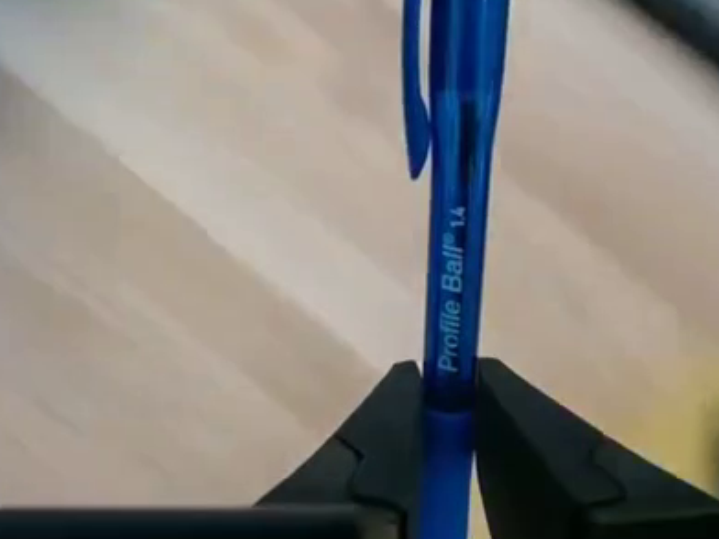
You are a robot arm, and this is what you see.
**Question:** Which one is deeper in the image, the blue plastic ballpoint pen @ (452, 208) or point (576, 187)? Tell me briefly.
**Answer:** Looks like point (576, 187).

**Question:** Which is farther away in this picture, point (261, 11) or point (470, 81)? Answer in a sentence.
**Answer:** Point (261, 11) is further away.

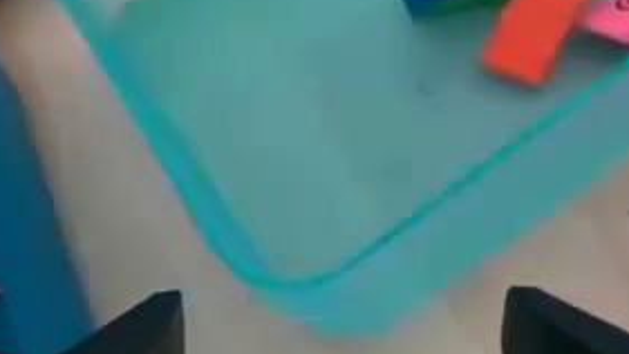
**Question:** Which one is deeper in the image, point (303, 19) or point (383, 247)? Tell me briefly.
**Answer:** Looks like point (303, 19).

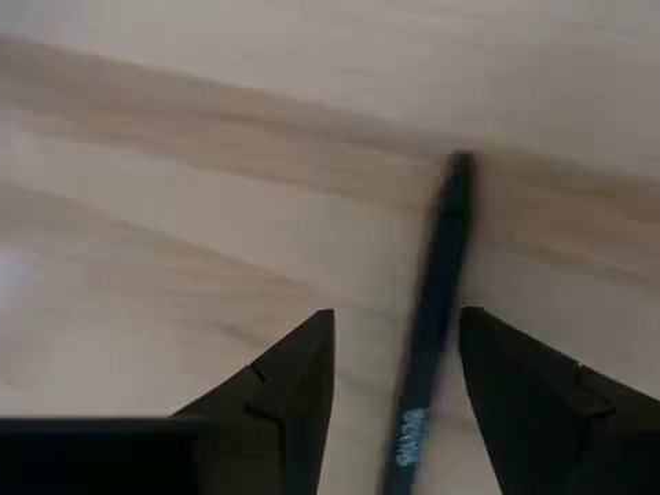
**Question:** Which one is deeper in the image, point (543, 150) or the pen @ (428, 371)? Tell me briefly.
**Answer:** Looks like the pen @ (428, 371).

